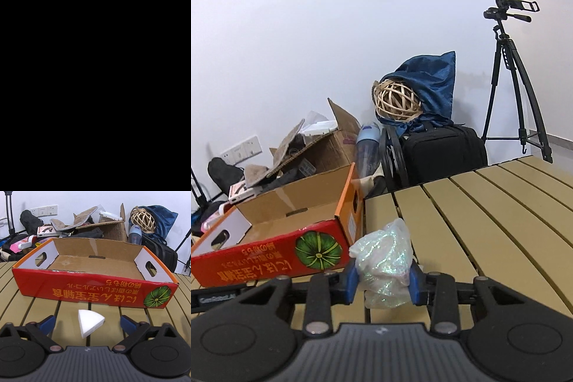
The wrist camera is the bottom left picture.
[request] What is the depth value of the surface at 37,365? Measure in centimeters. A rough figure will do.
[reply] ~4cm.
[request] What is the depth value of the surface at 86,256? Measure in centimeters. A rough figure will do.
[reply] ~39cm.
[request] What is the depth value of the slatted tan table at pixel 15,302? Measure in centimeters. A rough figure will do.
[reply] ~19cm.
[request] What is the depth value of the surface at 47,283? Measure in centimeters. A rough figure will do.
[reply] ~18cm.
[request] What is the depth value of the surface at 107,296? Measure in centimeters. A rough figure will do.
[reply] ~19cm.
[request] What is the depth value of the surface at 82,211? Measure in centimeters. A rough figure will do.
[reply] ~73cm.
